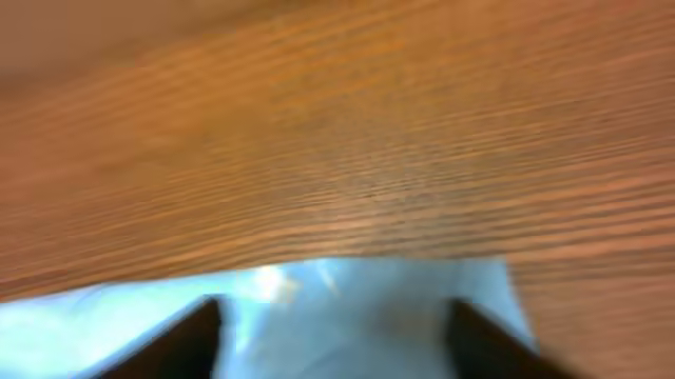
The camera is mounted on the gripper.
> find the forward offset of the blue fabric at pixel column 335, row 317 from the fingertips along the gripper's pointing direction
1.3 inches.
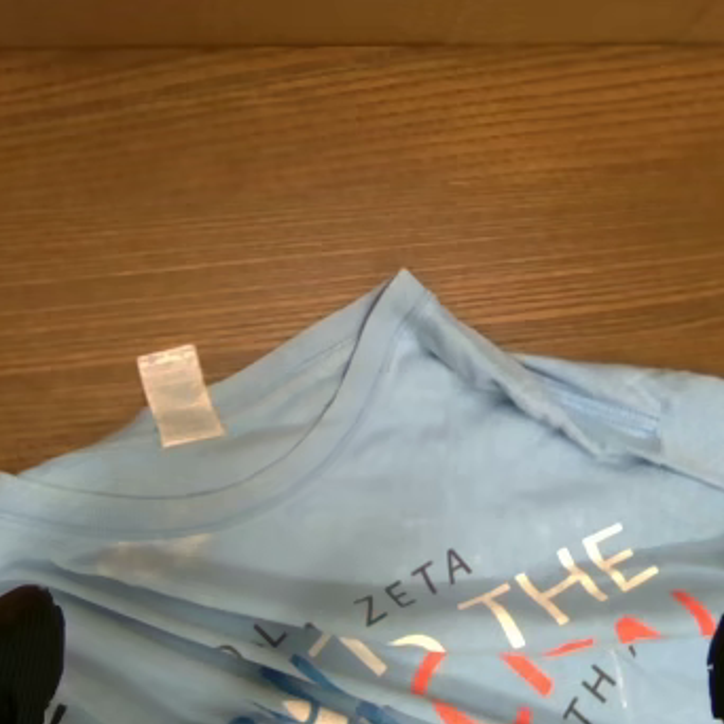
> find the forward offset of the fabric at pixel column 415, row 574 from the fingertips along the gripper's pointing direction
7.0 inches.
